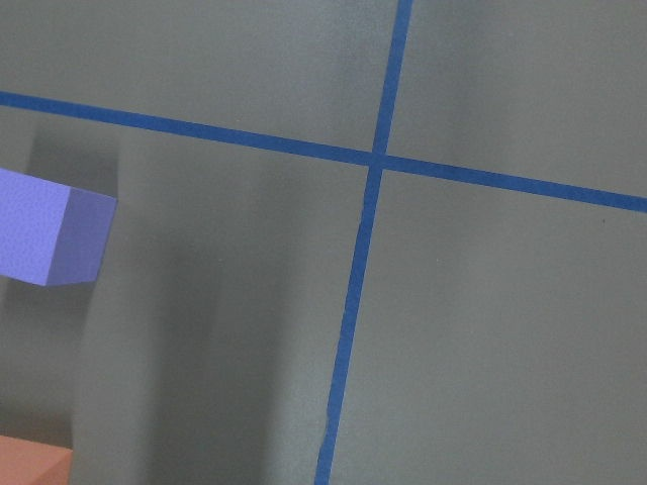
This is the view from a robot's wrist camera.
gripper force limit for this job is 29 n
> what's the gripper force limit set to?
the gripper force limit is 29 n.
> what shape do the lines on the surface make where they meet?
they make a cross.
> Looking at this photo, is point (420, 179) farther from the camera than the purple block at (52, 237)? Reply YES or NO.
YES
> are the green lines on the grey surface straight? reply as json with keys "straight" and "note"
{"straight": true, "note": "the lines are blue, not green"}
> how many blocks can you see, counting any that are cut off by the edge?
two blocks
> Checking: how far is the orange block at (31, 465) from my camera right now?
Its depth is about 299 millimeters.
